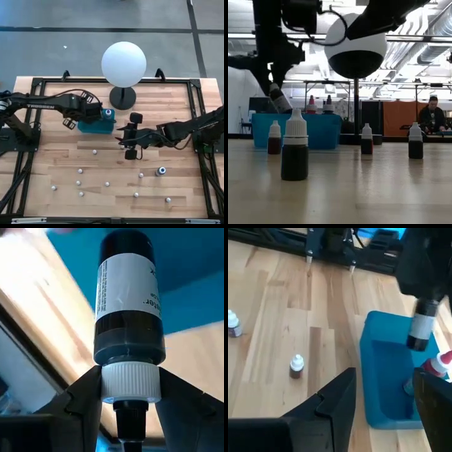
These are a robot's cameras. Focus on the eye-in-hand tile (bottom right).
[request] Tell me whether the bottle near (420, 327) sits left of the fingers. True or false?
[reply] False.
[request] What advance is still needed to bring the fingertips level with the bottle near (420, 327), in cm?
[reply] 19.9 centimetres.
